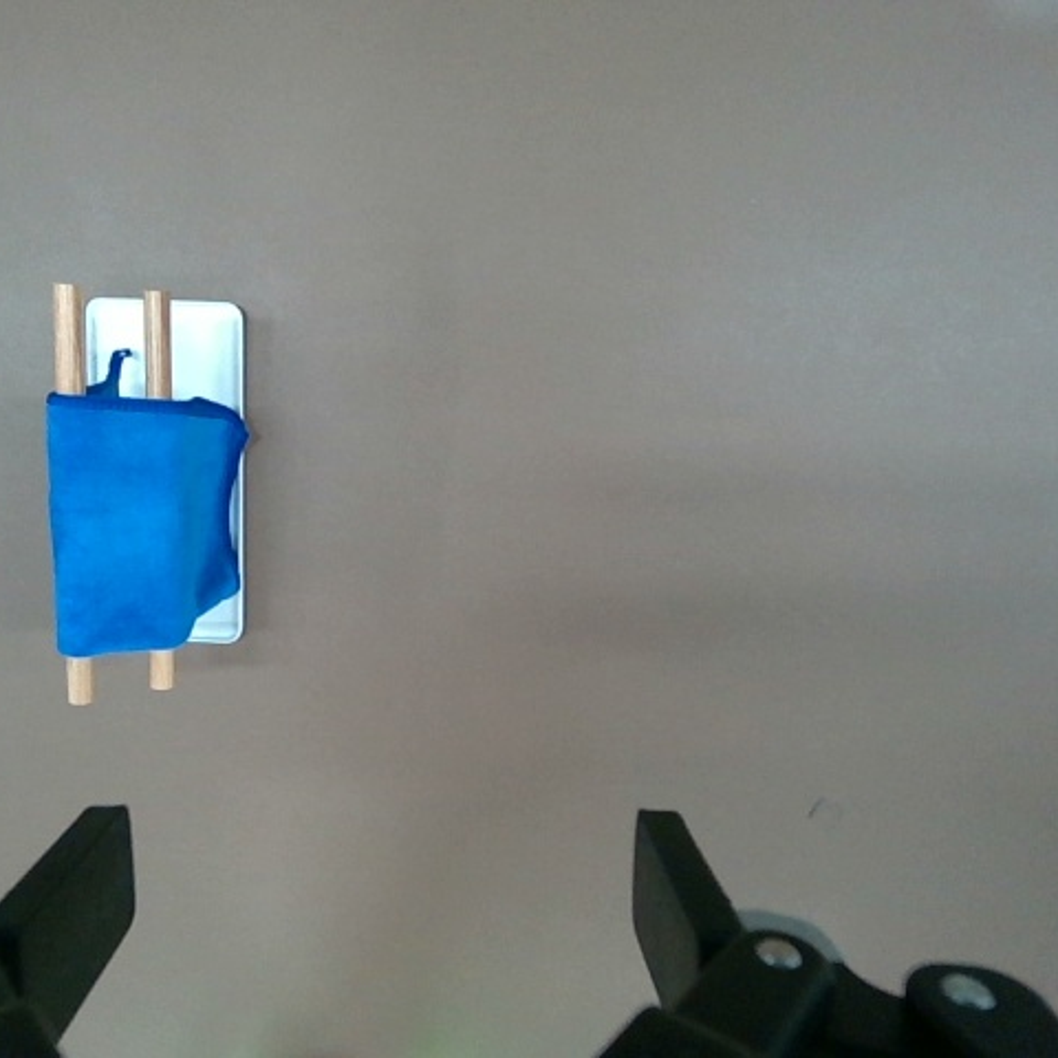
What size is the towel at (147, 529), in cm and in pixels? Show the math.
True size ≈ 14.9 cm
Edges: (147, 400), (147, 649)
Size in the image = 649 - 400 = 249 px
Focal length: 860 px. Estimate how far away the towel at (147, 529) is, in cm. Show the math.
Depth = focal length · true size / size in the image = 860 · 14.9 / 249 = 51.5 cm
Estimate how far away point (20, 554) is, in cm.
61.3
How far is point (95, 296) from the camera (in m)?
0.583
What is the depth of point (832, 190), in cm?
58.4
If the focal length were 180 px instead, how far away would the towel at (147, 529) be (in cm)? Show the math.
Depth = focal length · true size / size in the image = 180 · 14.9 / 249 = 10.8 cm
